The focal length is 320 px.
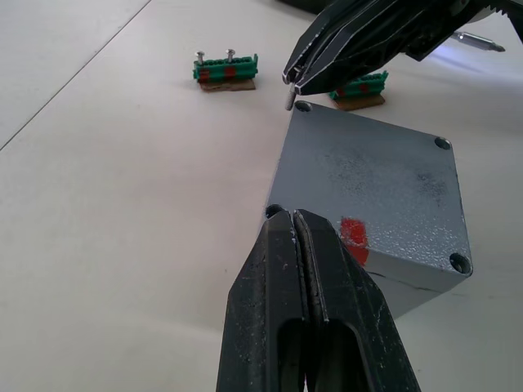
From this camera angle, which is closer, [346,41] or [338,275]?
[338,275]

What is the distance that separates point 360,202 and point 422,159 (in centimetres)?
4.1

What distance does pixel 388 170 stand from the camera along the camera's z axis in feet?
0.429

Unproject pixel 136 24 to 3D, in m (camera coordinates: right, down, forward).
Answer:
(-0.121, -0.164, 0.309)

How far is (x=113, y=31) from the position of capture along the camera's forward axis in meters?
0.298

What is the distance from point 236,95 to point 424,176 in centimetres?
16.4

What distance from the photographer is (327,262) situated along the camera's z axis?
6.7cm

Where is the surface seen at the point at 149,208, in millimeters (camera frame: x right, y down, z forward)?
(-63, 8, 182)

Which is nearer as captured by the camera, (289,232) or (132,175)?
(289,232)

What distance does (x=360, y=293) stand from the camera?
0.204ft

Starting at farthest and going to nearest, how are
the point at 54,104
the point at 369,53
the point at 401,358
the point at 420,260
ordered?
the point at 54,104
the point at 369,53
the point at 420,260
the point at 401,358

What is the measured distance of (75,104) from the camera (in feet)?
0.764

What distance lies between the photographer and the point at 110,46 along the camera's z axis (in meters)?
0.283

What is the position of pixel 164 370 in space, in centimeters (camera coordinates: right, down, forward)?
(-4.0, 7.4, 13.3)

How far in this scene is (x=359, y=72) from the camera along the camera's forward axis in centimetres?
14.2

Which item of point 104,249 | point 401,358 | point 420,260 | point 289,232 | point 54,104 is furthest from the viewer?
point 54,104

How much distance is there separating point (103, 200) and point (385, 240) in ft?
0.498

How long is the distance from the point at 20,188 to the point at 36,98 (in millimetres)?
87

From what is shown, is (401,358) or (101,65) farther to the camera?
(101,65)

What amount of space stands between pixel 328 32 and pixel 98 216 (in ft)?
0.486

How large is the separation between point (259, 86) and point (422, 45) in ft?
0.451

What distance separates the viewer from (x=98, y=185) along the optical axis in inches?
7.44

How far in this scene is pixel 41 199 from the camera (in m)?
0.180
